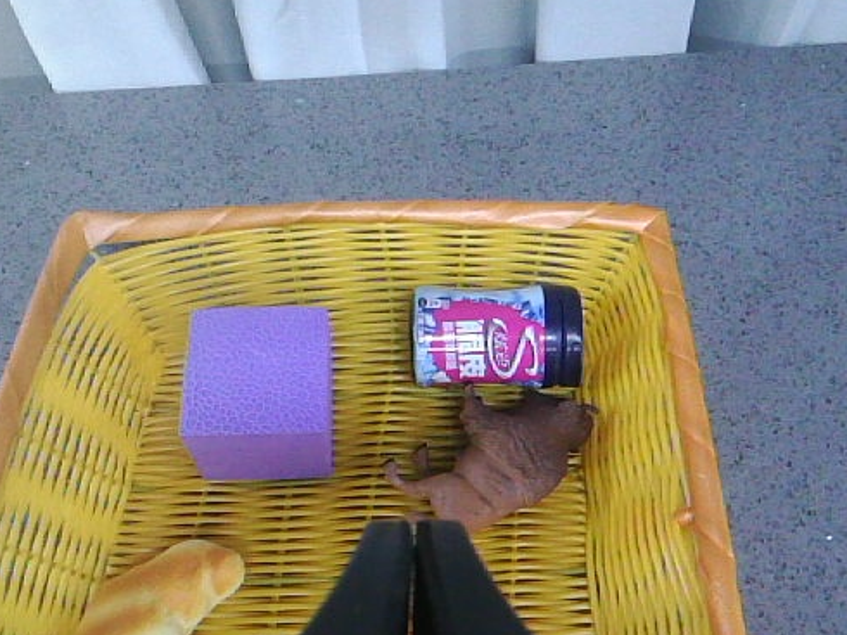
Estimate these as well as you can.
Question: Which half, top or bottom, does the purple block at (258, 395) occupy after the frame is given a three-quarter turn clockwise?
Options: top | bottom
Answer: bottom

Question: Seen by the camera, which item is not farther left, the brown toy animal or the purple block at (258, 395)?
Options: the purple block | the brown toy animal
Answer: the brown toy animal

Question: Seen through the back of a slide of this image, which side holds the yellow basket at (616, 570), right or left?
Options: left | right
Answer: left

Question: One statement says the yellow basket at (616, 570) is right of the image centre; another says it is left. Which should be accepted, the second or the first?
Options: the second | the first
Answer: the first

